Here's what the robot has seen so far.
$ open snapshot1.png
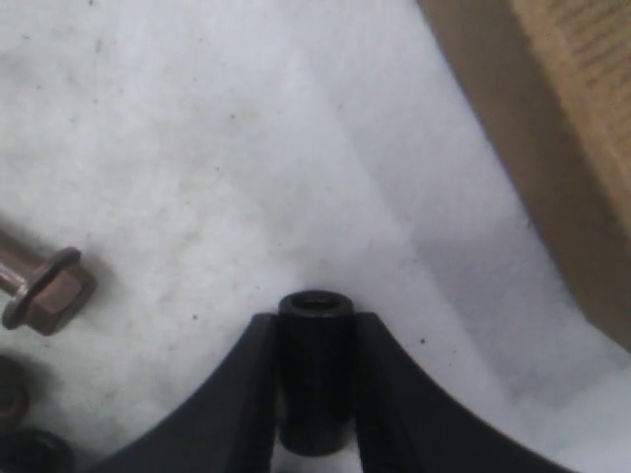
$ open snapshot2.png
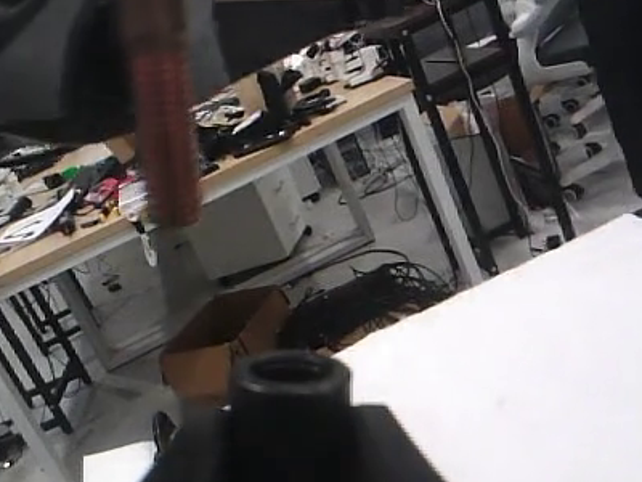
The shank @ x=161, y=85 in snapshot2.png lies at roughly 12.3 cm from the camera.
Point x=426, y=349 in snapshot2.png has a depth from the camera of 73.4 cm.
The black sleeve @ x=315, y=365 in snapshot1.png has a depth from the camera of 10.6 cm.
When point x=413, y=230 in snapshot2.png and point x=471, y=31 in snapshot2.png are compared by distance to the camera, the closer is point x=471, y=31 in snapshot2.png.
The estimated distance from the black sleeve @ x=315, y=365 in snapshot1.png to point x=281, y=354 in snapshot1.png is 0.8 cm.
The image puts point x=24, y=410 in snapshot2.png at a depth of 200.7 cm.
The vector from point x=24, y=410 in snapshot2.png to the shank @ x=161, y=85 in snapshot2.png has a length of 207.5 cm.
